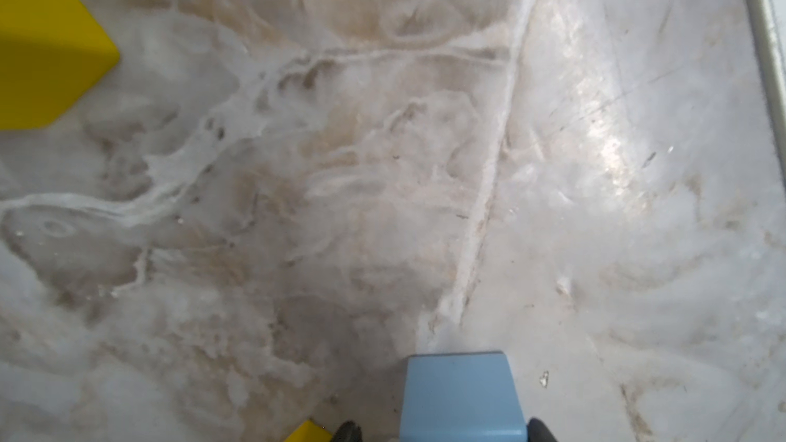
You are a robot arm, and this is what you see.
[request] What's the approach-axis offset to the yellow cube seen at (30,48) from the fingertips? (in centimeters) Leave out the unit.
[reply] 1.0
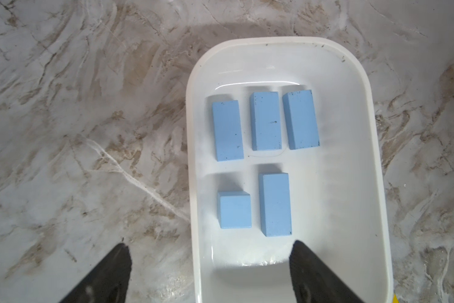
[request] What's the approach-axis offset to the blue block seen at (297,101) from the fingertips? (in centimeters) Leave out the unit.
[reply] 15.6
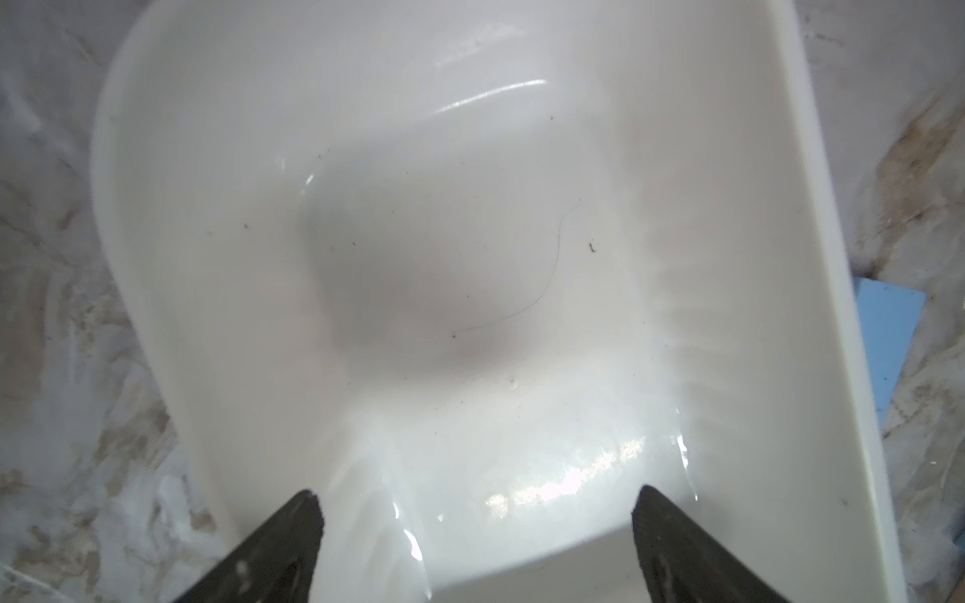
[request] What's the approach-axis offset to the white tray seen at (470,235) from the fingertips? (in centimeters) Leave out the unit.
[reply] 7.6
